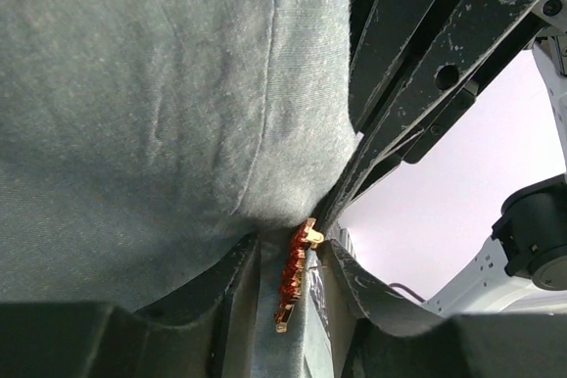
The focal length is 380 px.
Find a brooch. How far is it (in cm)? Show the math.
Location: (293, 270)
Edge pixels: (274, 319), (315, 219)
Span in the image = sqrt((315 - 274)**2 + (319 - 219)**2) = 108 px
Actual span ~ 4.0 cm
Distance from the camera = focal length * actual span / span in the image = 380 * 4.0 / 108 = 14.1 cm
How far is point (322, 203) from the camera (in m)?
0.148
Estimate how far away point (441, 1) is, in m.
0.132
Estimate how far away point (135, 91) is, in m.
0.097
